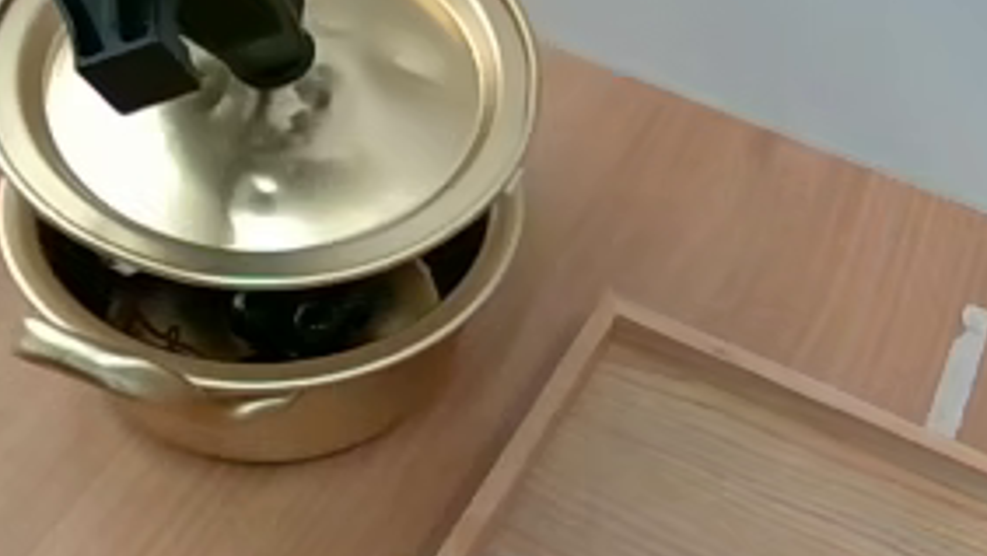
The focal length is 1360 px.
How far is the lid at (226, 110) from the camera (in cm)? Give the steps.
True span ≈ 16.3 cm
Opposite edges: (11, 183), (519, 12)
Span in the image = √((519 − 11)² + (183 − 12)²) = 536 px
Distance from the camera = focal length × true span ÷ span in the image = 1360 × 16.3 ÷ 536 = 41.4 cm
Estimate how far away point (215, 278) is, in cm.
36.4
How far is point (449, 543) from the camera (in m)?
0.408
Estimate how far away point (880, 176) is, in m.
0.590
